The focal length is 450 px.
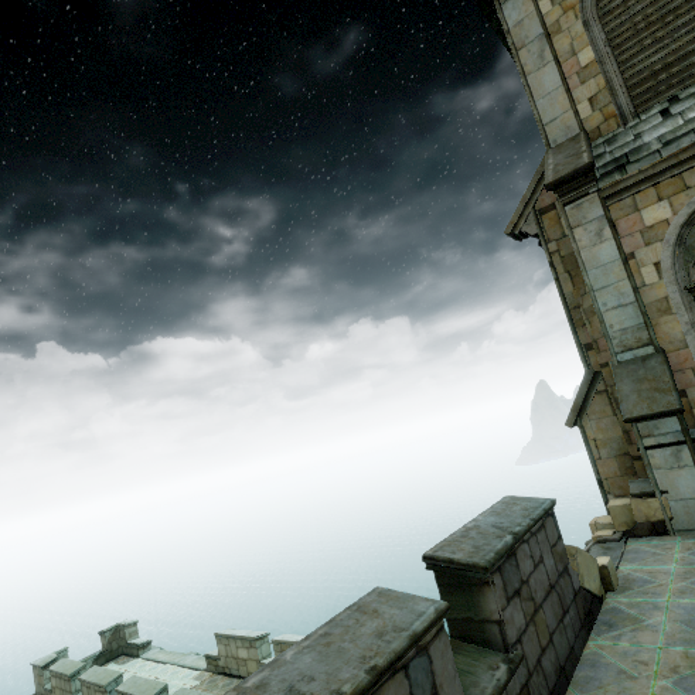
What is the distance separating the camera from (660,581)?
6.36 meters

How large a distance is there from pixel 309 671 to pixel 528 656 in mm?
2583

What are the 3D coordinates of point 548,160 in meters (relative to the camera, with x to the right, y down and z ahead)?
(4.39, -4.03, 10.05)

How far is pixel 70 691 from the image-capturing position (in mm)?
16113

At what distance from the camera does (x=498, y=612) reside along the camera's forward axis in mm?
4014

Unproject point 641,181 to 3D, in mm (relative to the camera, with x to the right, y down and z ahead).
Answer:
(5608, -3114, 8740)

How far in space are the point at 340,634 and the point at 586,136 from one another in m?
10.6

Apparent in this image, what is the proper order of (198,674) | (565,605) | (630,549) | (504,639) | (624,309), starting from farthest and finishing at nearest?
1. (198,674)
2. (624,309)
3. (630,549)
4. (565,605)
5. (504,639)

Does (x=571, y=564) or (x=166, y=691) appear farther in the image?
(x=166, y=691)

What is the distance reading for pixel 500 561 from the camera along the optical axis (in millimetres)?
4238

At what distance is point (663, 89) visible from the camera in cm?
938

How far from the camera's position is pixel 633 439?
9.35 m

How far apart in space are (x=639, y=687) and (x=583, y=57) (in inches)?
458

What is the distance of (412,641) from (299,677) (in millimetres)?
791

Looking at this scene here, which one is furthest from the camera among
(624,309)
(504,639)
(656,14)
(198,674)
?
(198,674)

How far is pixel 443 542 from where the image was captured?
4.64 metres

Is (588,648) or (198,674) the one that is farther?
(198,674)

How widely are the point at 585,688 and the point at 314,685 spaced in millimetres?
3582

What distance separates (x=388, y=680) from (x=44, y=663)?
22666 mm

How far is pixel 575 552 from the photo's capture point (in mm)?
5936

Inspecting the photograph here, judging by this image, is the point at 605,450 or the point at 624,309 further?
the point at 605,450

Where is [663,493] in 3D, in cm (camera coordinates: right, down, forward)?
(570, 266, 803)

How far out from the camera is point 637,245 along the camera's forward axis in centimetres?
885
